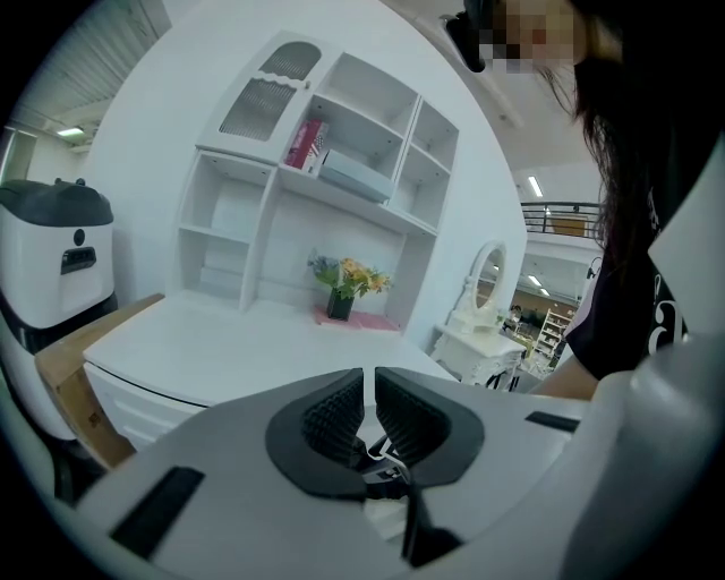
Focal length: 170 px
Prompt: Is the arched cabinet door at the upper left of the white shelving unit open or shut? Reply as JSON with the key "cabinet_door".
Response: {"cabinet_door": "shut"}

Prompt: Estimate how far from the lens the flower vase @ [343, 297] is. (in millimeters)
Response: 639 millimetres

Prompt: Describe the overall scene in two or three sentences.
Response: A white desk with a built-in shelving unit stands against a pale wall, holding a few items on its shelves and a flower arrangement on its top. A black-and-white machine is on the left, and a white vanity with a mirror is on the right. A person with long dark hair and dark clothing is at the right edge, and a dark gripper is in the foreground.

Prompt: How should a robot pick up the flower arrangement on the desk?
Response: Grip the dark container gently, keeping it upright.

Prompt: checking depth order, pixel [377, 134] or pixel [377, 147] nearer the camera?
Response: pixel [377, 134]

